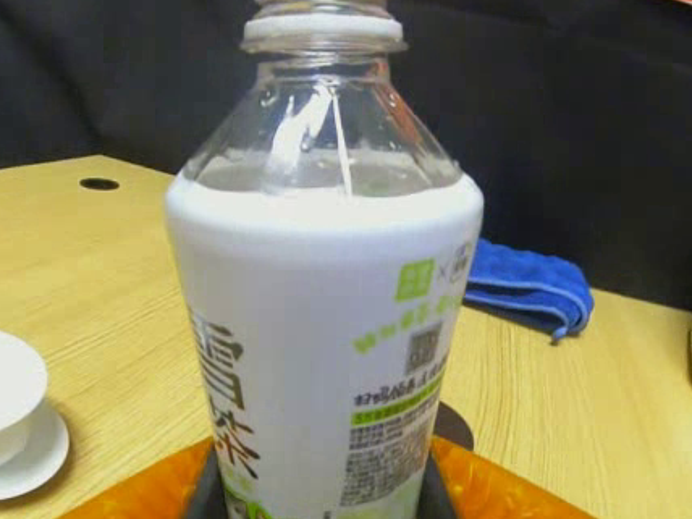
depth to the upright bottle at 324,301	8.0 centimeters
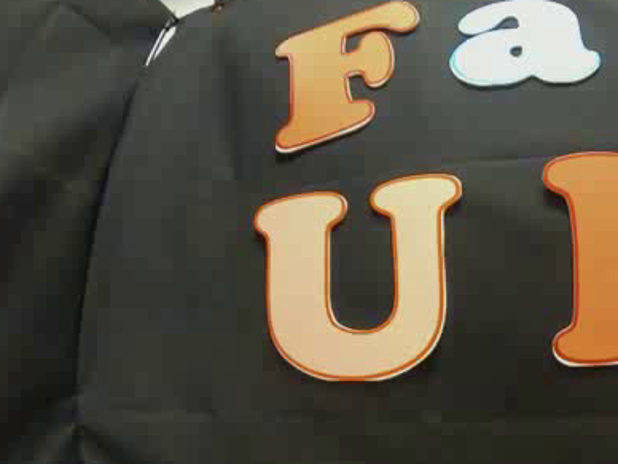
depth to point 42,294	72.0 centimeters
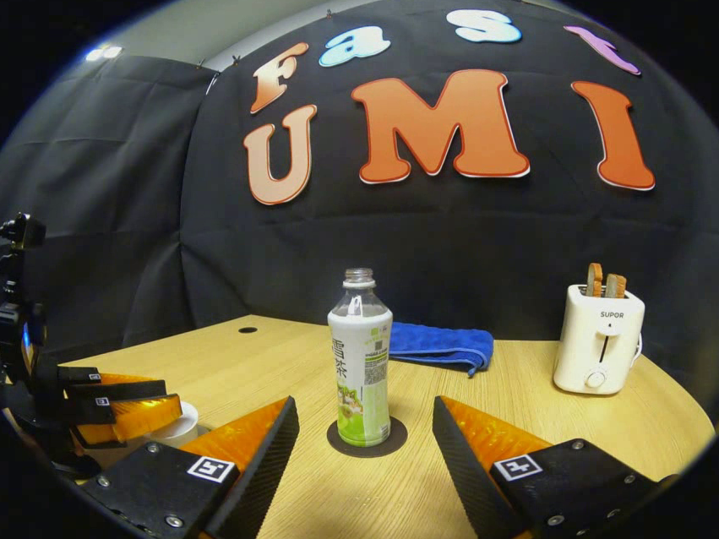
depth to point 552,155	37.4 centimeters
